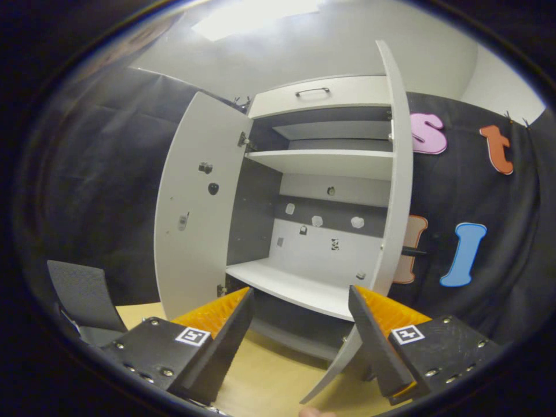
Q1. I'm wondering how far the spot at (261, 269) is from the spot at (235, 97). (in cm) Round it.
A1. 122 cm

Q2. I'm wondering how far the spot at (452, 281) is from the spot at (221, 91). (in cm) Round it.
A2. 175 cm

Q3. I'm wondering how far the spot at (218, 237) is from the spot at (372, 95). (in cm) Round it.
A3. 65 cm

Q4. Judge whether the spot at (261, 269) lies more than 40 cm away from the camera.
A4. yes

Q5. So how far away from us is the spot at (235, 97) in this picture? (in cm) Round it.
A5. 105 cm

Q6. For this image, determine the depth of the spot at (215, 103). (in cm) Round it.
A6. 47 cm

Q7. The spot at (221, 91) or the spot at (452, 281), farther from camera?
A7. the spot at (221, 91)

Q8. Depth reading at the spot at (372, 95)? (in cm) Round it.
A8. 36 cm

